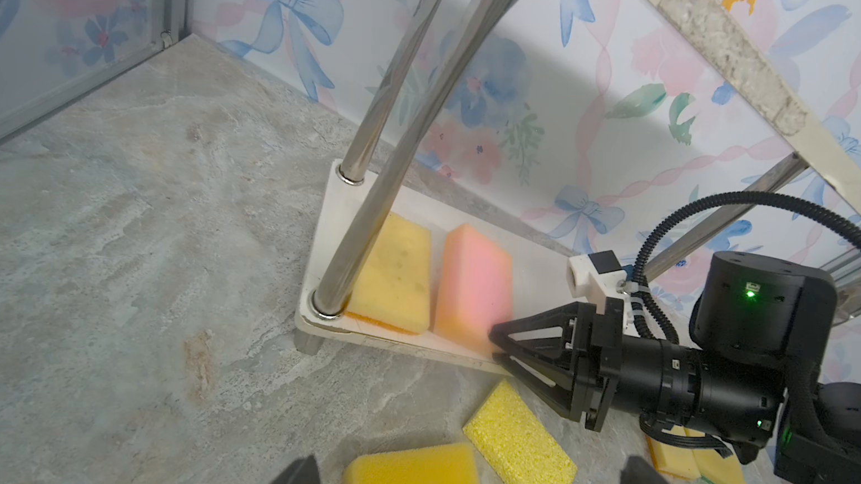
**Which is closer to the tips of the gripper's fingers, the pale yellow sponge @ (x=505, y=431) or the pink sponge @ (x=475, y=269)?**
The pink sponge.

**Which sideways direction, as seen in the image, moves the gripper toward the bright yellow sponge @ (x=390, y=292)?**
Left.

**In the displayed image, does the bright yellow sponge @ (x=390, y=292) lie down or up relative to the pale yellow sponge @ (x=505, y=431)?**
Up.

